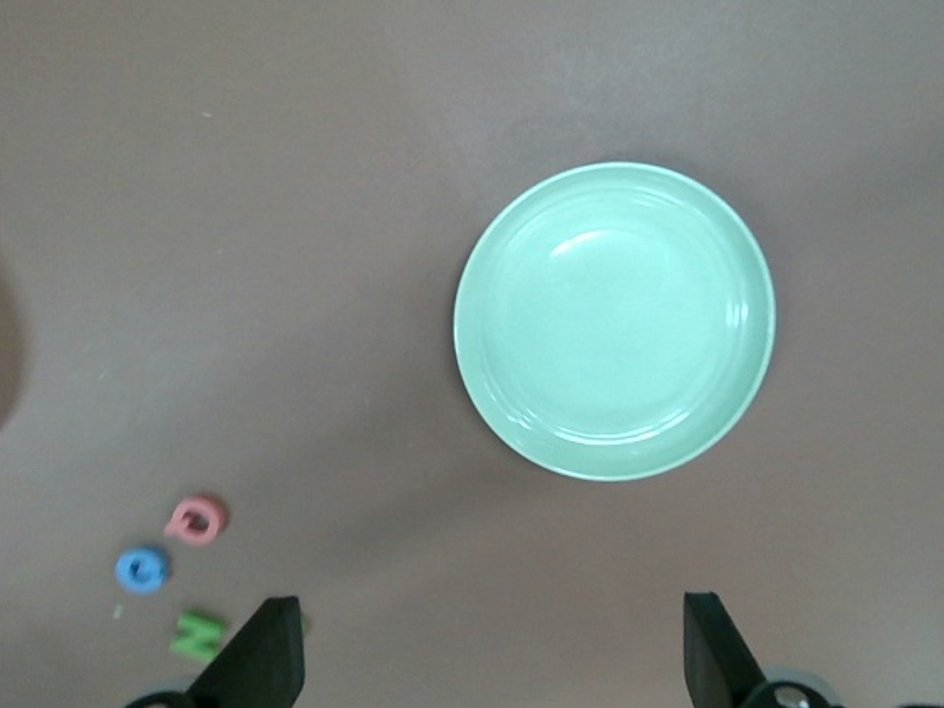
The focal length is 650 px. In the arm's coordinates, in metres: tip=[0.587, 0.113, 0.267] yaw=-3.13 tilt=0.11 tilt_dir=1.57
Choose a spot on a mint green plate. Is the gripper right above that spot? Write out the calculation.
Mint green plate: at (616, 309)
Where the gripper would land: (514, 371)
Offset right in the image ≈ 0.065 m
Offset up in the image ≈ 0.039 m
Image right, in the arm's axes = (cos(yaw), sin(yaw)) = (cos(-3.13), sin(-3.13)) = (-1.000, -0.012)
Image up, in the arm's axes = (-sin(yaw), cos(yaw)) = (0.012, -1.000)
Move = offset right * image right + offset up * image up = 0.065 * (-1.000, -0.012) + 0.039 * (0.012, -1.000) = (-0.065, -0.040) m
New position = tip + move = (0.587, 0.113) + (-0.065, -0.040) = (0.522, 0.073) m
Distance to move = sqrt((-0.065)^2 + (-0.040)^2) = 0.076 m
Lined up (within 0.02 m)? 0.076 >= 0.02, so no
